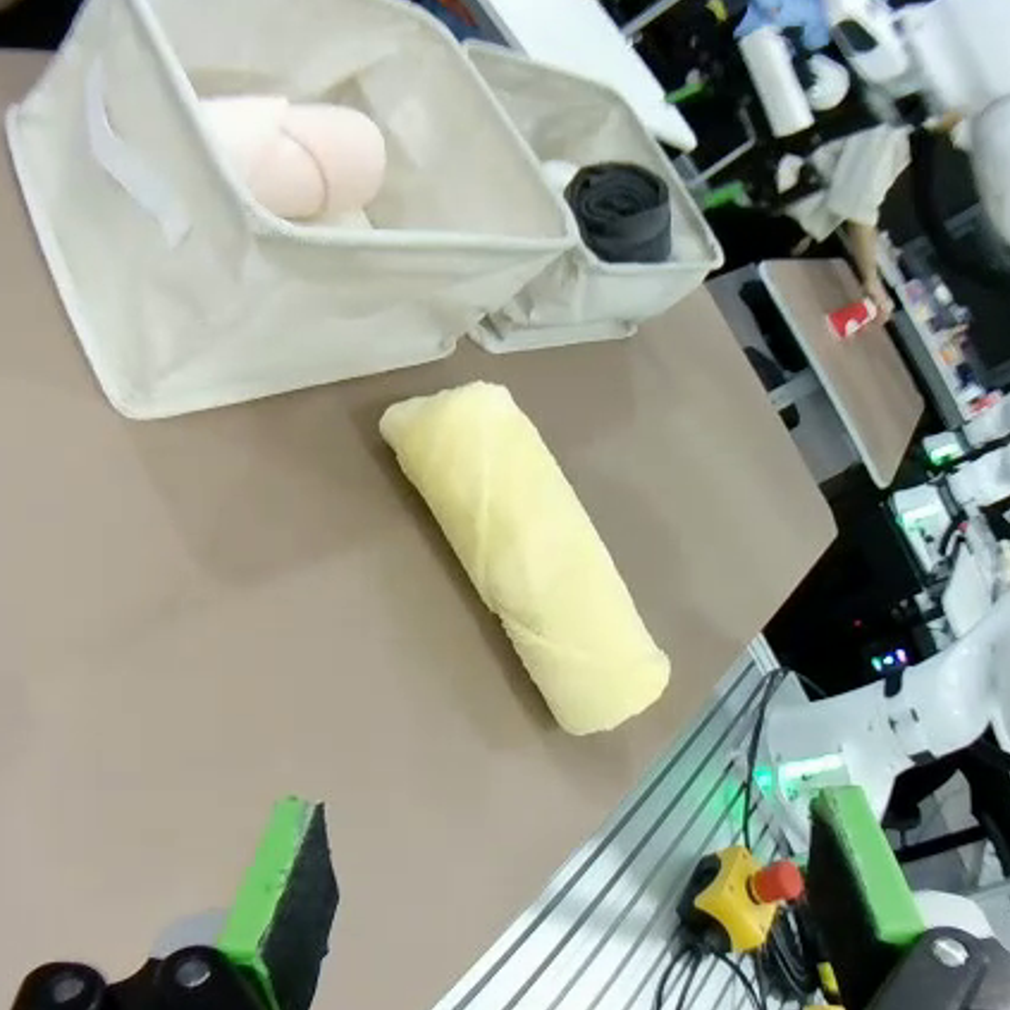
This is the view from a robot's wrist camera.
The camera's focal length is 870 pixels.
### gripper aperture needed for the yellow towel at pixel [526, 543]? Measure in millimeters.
75 mm

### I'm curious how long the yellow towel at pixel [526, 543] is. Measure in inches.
8.4 in

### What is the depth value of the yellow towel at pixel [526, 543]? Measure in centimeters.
48.4 cm

